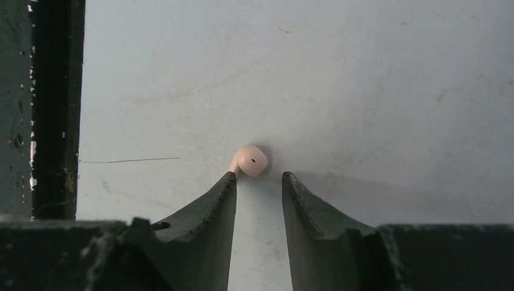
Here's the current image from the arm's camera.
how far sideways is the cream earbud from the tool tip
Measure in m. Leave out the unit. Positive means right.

-0.005

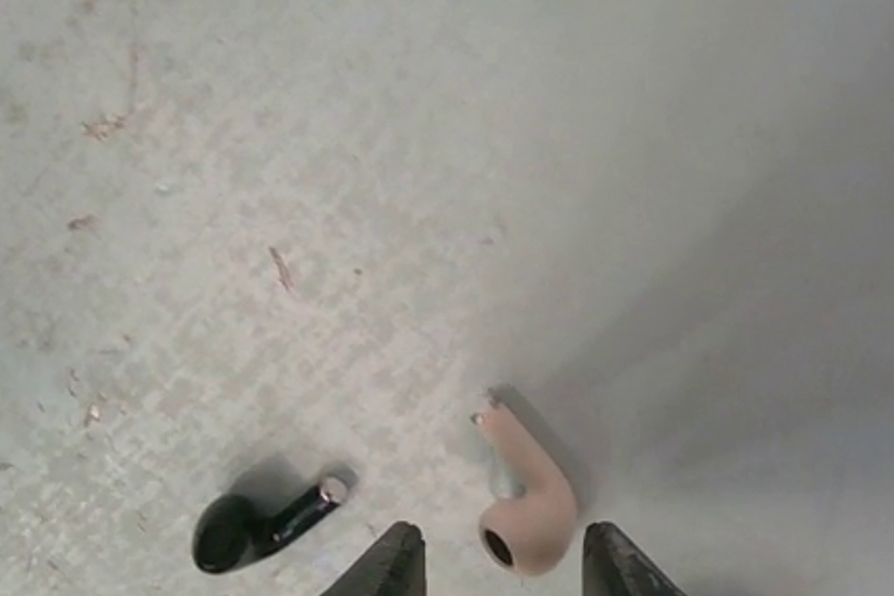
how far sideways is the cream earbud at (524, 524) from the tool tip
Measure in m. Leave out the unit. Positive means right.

0.004

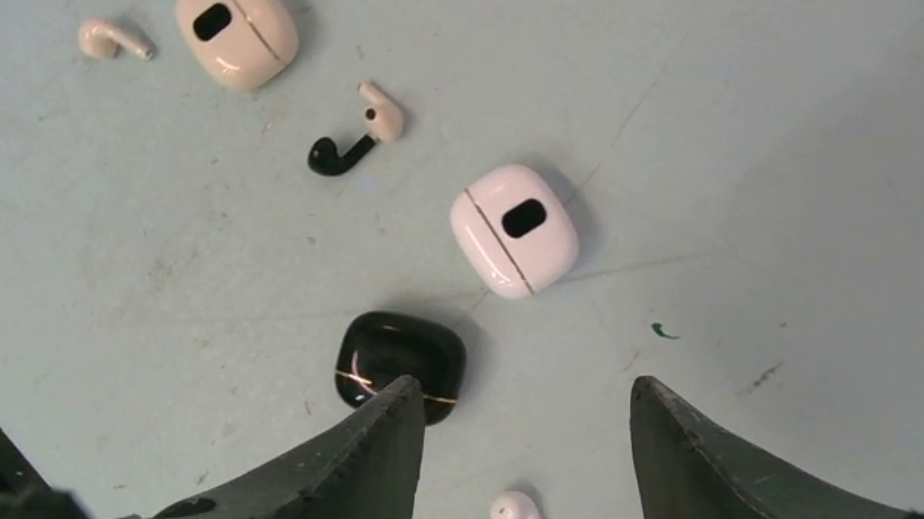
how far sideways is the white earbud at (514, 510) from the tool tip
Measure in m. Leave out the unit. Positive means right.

-0.004

